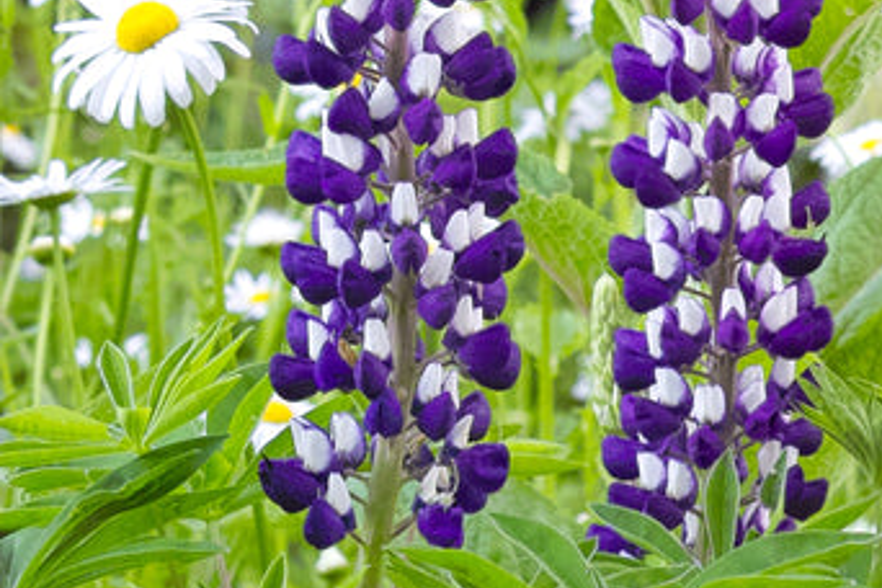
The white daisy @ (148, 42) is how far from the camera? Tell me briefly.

That's 36.2 inches.

